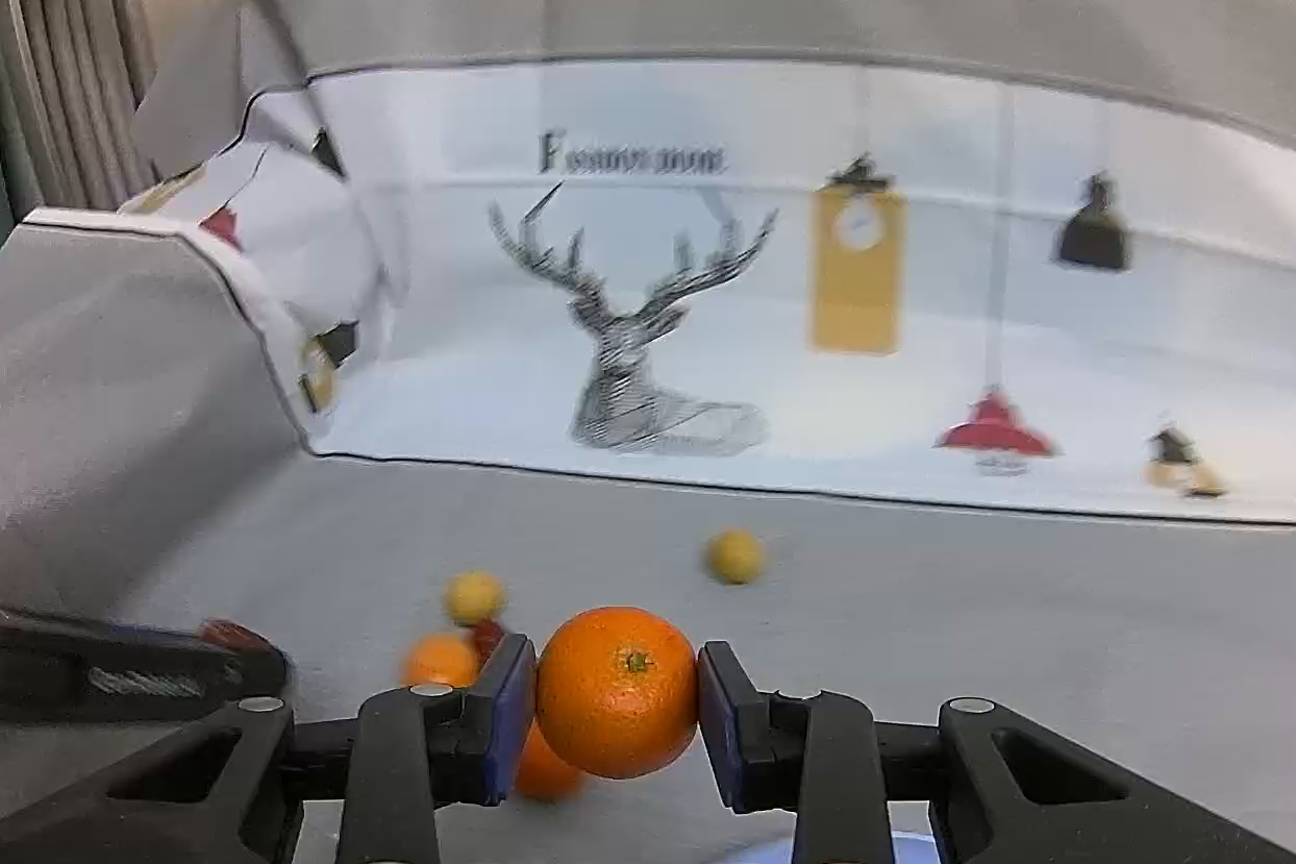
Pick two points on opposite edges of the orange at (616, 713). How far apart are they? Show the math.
Physical span ≈ 3.2 cm
Endpoints: (616, 608), (616, 778)
Span in the image = 778 - 608 = 170 px
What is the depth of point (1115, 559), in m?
0.377
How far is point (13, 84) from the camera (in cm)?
52.9
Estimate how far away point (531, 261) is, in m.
0.532
